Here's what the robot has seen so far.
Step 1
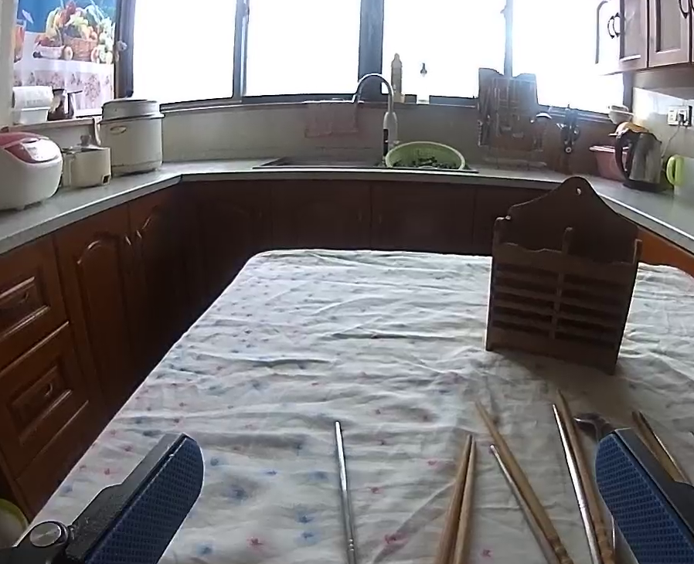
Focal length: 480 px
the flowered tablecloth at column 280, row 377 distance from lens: 44 cm
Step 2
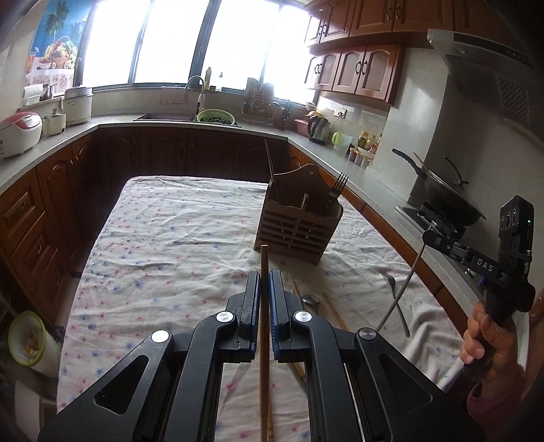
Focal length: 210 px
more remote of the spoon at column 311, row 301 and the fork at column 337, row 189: the fork
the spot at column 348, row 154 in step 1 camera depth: 210 cm
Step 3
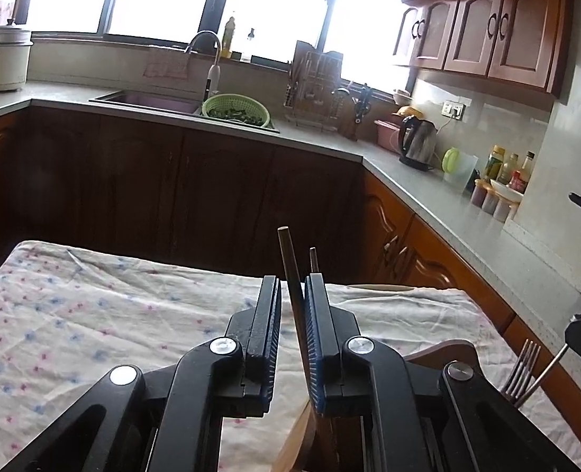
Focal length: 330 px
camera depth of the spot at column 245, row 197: 130 cm
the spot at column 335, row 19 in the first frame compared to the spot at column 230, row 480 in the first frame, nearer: the spot at column 230, row 480 in the first frame
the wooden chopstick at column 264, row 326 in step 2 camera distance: 11 cm
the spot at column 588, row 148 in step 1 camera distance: 187 cm
